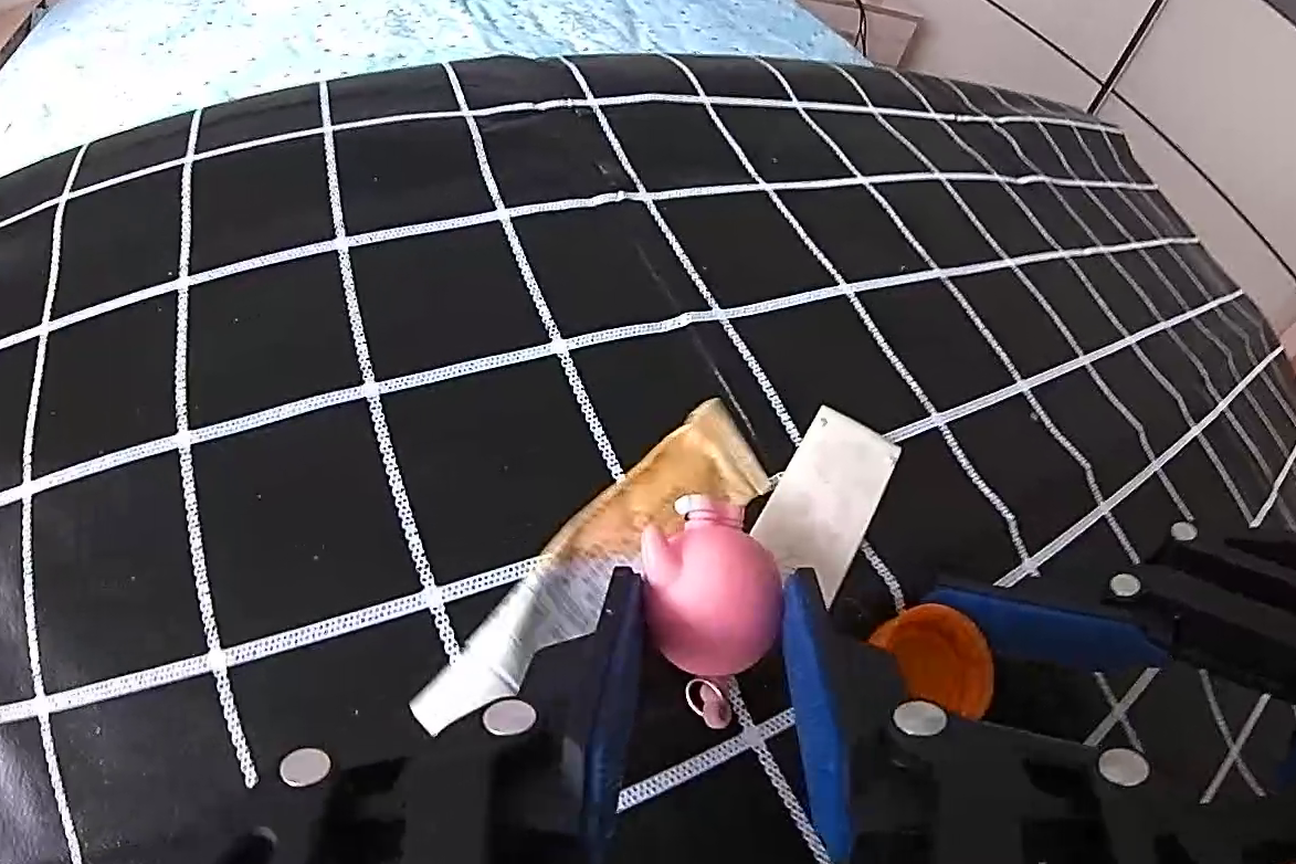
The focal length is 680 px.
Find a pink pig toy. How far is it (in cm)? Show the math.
Pixel: (708, 581)
Endpoints: (653, 641), (778, 568)
Size in pixels = sqrt((778 - 653)**2 + (641 - 568)**2) = 145 px
True size ~ 2.7 cm
Depth = focal length * true size / size in pixels = 680 * 2.7 / 145 = 12.7 cm
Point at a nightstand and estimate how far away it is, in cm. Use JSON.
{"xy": [893, 22], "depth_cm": 165.4}
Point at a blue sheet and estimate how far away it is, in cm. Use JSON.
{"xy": [273, 2], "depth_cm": 73.0}
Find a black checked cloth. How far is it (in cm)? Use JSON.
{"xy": [206, 421], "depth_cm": 12.4}
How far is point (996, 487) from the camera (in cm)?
18.6
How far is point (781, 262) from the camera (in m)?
0.211
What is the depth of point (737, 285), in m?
0.199
